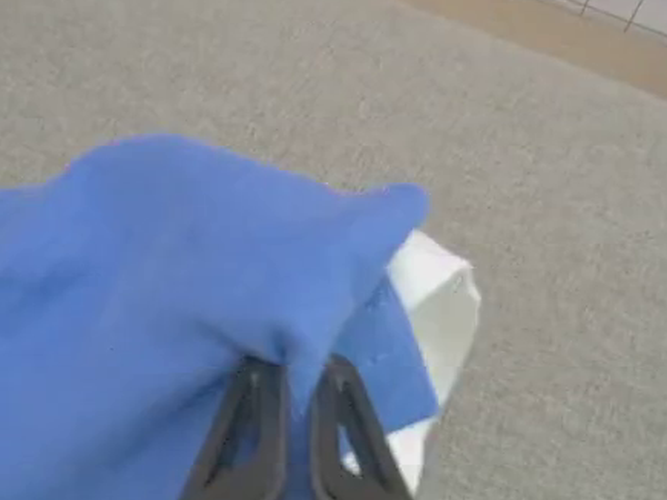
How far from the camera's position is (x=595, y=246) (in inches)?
10.94

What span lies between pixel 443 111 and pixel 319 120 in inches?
2.03

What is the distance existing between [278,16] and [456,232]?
134 mm

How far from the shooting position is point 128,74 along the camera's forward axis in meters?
0.30

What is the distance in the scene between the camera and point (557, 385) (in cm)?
23.9

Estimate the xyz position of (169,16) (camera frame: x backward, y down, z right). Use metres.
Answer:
(-0.325, -0.099, -0.070)

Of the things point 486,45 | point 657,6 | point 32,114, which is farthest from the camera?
point 657,6

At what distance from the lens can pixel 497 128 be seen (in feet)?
1.01

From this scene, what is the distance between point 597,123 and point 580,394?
131mm

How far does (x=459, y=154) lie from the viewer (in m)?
0.30

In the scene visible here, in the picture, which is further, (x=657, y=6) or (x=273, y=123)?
(x=657, y=6)

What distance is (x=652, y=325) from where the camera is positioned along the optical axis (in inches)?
10.22

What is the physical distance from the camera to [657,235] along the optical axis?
28.5 cm

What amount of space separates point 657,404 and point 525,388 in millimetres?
42

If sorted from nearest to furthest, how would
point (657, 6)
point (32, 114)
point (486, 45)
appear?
point (32, 114)
point (486, 45)
point (657, 6)

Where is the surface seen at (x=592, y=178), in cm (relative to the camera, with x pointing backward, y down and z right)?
(-30.0, -2.6, 9.8)

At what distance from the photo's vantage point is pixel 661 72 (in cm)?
85.5

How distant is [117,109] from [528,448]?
0.19 meters

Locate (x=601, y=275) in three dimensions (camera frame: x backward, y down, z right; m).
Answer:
(-0.270, 0.009, 0.092)

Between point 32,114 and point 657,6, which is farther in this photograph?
point 657,6

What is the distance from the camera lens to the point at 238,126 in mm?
288

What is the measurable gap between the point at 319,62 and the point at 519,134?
0.09m
